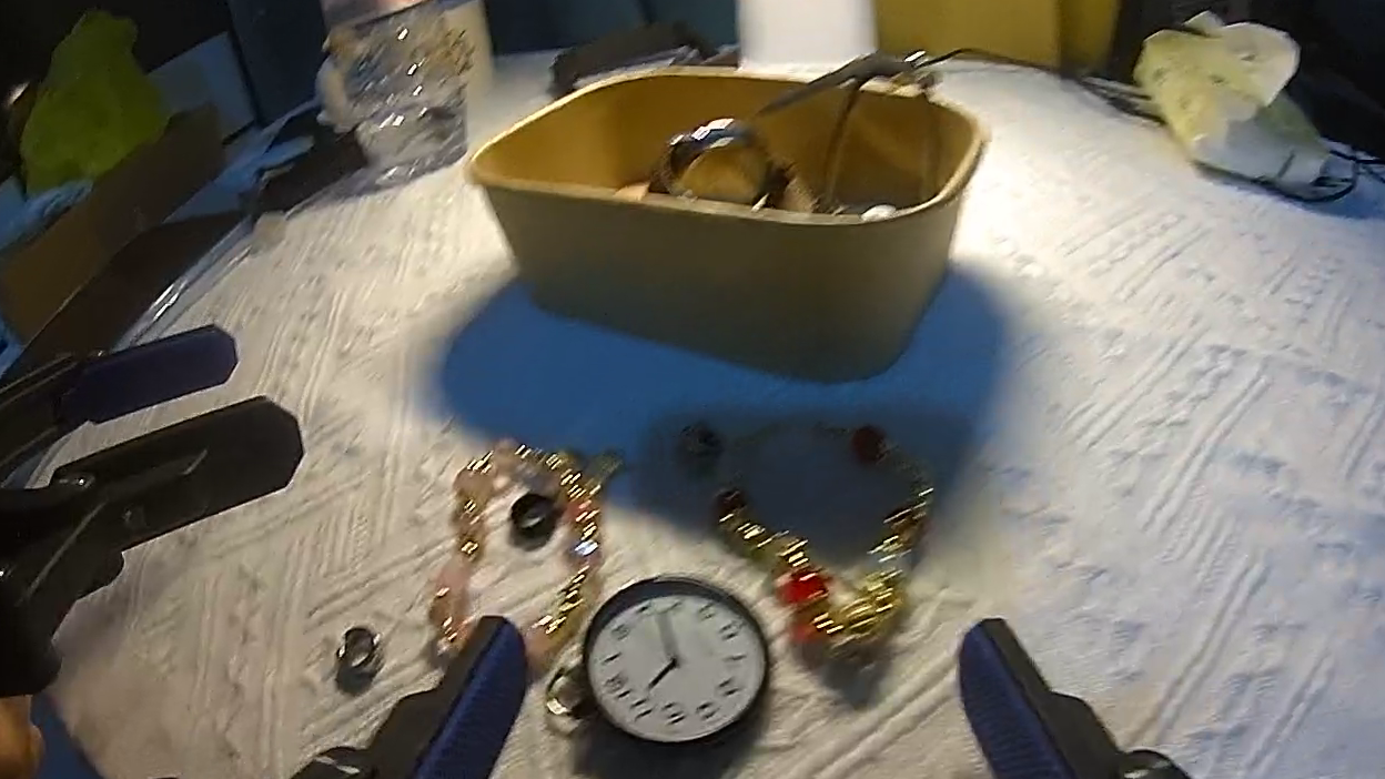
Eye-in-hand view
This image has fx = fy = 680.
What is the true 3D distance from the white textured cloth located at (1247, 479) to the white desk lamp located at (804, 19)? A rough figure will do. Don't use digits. Thirty-eight centimetres
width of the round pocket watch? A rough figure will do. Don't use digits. Four centimetres
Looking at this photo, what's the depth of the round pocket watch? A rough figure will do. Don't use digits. Thirteen centimetres
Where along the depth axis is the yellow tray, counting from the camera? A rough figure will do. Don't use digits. Seventeen centimetres
